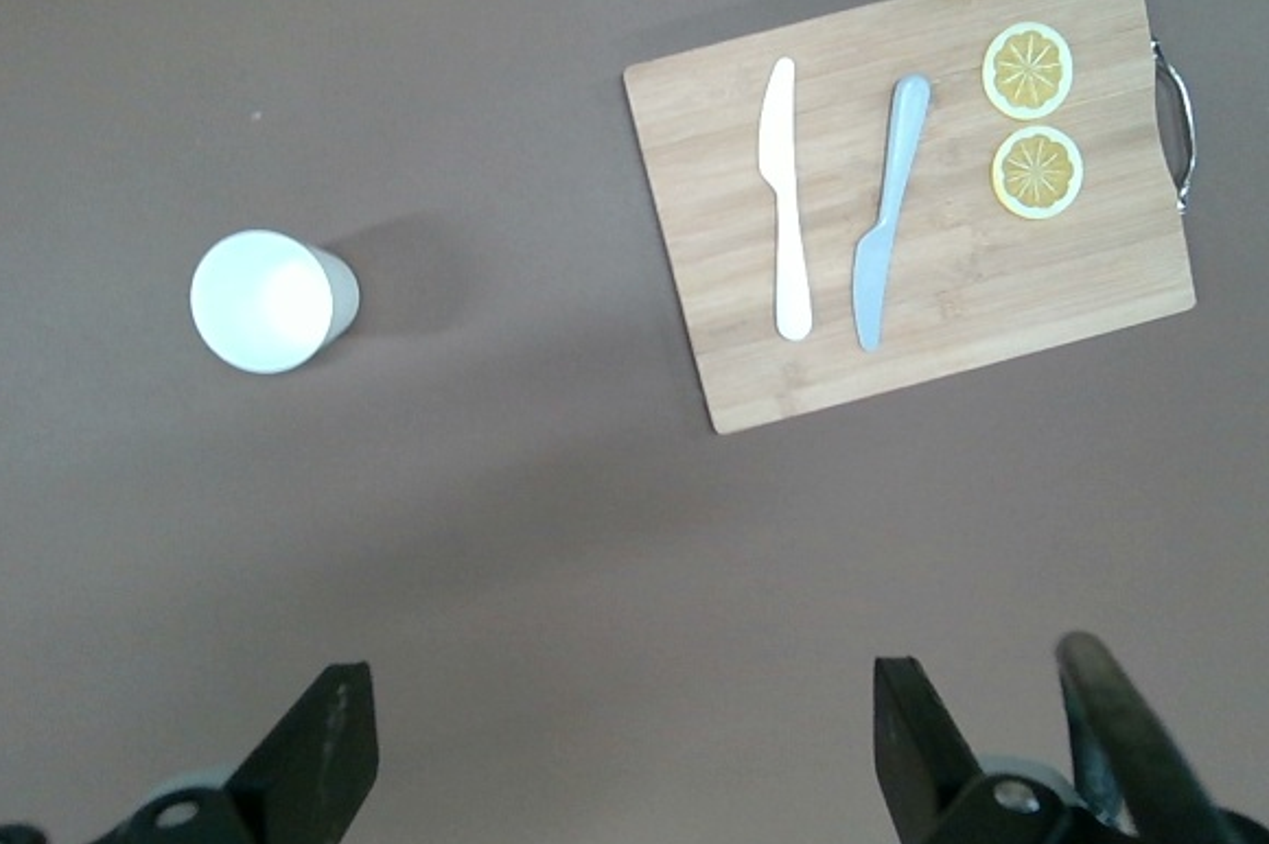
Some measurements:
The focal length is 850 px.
The width of the wooden cutting board is 12.7 inches.
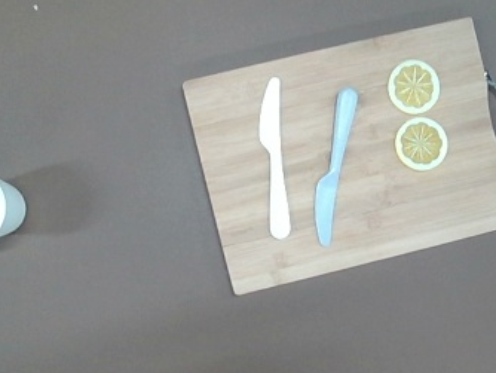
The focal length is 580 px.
The width of the cutting board is 12.6 inches.
